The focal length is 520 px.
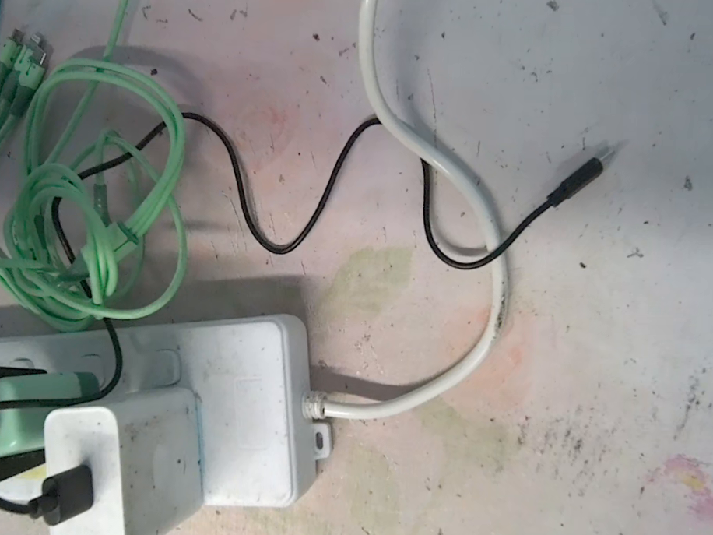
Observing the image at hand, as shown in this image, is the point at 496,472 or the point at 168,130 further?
the point at 168,130

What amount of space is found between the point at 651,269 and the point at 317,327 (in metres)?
0.146

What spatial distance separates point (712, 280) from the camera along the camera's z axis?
0.217 meters

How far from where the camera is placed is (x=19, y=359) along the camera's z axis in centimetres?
26.0

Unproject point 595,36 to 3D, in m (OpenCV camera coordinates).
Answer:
(0.101, -0.090, 0.234)

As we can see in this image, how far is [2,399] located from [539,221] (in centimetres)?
22.4

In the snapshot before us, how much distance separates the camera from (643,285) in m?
0.222

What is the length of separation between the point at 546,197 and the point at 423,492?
134mm

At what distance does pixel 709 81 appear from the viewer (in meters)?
0.223

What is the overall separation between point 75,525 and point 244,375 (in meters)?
0.082

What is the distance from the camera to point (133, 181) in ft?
0.934

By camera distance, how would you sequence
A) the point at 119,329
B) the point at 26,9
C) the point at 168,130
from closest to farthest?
the point at 119,329 < the point at 168,130 < the point at 26,9

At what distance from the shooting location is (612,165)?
0.751 feet

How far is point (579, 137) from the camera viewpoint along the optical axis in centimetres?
23.3

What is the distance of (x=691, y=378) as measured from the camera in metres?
0.216

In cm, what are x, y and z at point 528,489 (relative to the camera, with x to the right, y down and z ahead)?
(7.5, 9.1, 22.7)

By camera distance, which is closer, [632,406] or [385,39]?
[632,406]

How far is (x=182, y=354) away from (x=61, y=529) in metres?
0.080

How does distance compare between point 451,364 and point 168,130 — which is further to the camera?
point 168,130

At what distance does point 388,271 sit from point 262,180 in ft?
0.255

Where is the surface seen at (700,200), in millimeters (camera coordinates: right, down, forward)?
(138, -25, 220)

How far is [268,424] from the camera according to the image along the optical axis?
224mm

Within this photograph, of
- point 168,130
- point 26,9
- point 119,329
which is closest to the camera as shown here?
point 119,329
